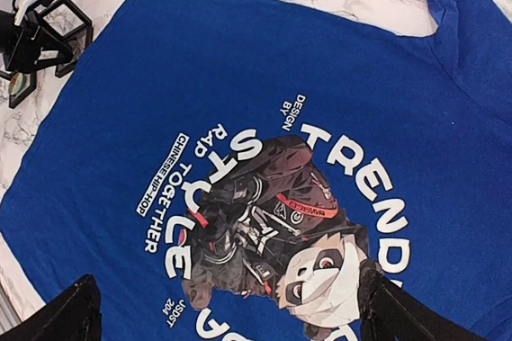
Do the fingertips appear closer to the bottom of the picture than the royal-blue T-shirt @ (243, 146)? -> Yep
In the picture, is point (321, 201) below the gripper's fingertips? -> Nope
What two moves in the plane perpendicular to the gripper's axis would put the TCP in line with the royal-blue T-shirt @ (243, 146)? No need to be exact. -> Right: 16 mm and down: 39 mm
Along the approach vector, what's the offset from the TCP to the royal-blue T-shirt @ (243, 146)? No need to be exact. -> About 190 mm
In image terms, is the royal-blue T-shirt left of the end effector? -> Nope
